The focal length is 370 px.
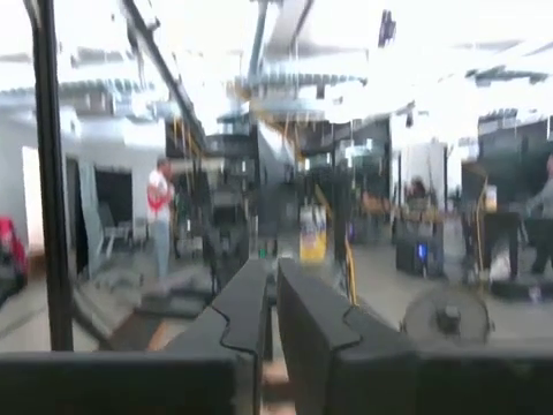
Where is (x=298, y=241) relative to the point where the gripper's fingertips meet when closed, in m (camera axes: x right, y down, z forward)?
(0.089, 0.123, 1.468)

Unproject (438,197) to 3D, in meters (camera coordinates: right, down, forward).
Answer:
(2.126, -0.128, 5.197)

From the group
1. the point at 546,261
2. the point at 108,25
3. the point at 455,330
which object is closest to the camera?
the point at 455,330

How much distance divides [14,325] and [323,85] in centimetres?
450.2

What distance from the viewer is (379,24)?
4173 millimetres

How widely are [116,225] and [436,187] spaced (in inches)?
172.93

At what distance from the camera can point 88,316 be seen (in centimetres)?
74.9

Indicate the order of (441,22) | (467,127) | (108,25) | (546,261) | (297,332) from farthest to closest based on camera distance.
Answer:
(467,127), (546,261), (441,22), (108,25), (297,332)

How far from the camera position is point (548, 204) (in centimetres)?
452.3

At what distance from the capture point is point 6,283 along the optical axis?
0.899 meters

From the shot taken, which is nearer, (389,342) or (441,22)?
(389,342)

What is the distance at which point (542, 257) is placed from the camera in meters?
4.588

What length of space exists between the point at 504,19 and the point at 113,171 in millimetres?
4907

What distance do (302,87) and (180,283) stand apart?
165.30 inches

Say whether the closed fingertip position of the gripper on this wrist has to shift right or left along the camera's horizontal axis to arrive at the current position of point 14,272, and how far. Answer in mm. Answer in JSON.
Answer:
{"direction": "left", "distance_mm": 706}

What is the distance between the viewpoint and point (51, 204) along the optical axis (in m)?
0.698

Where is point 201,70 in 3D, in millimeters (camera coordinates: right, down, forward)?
(-925, -1659, 4469)

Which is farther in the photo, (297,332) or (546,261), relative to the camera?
(546,261)

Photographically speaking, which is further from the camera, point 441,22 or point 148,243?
point 148,243

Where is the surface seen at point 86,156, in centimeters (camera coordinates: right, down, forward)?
(-262.5, -71.0, 491.2)

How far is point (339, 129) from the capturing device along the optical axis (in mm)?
5527

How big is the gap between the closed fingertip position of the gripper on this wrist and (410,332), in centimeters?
297.4

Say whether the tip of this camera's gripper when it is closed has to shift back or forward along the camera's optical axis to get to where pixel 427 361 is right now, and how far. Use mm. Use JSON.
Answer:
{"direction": "back", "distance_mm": 67}

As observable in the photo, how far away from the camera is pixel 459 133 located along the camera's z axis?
16.724ft

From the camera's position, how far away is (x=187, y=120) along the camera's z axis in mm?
4820

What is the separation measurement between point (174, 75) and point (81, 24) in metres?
1.418

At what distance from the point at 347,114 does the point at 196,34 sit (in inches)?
94.17
